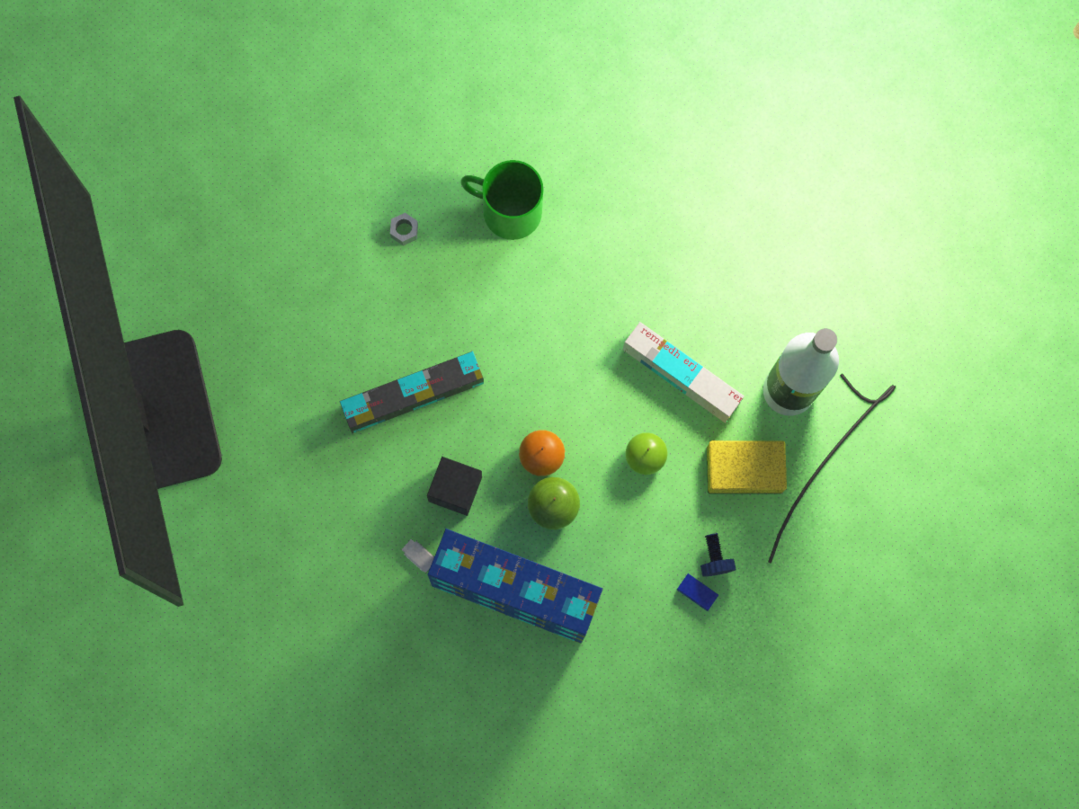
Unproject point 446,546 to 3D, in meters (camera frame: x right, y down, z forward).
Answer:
(-0.124, 0.188, 2.352)

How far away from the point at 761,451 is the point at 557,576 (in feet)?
1.20

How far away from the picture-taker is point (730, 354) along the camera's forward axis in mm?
2569

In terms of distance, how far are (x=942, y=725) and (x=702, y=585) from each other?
38.5cm

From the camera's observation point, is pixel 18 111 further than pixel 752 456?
No

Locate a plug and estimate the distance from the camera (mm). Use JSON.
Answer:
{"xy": [418, 555], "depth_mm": 2490}

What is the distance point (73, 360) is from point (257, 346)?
0.53 metres

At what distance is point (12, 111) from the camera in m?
2.63

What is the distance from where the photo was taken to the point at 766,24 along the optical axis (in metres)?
2.68

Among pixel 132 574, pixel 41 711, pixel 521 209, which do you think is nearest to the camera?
pixel 132 574

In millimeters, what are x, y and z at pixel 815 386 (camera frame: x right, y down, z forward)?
(369, -23, 2369)

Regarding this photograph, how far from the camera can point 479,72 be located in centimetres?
265.3

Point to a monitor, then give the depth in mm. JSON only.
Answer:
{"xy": [108, 382], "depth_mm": 2213}

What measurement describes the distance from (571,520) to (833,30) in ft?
2.81

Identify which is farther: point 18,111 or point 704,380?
point 704,380

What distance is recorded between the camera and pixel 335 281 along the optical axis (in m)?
2.58

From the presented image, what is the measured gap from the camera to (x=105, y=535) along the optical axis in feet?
8.20

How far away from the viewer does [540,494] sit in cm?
245.7

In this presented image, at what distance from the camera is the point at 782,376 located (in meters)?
2.40
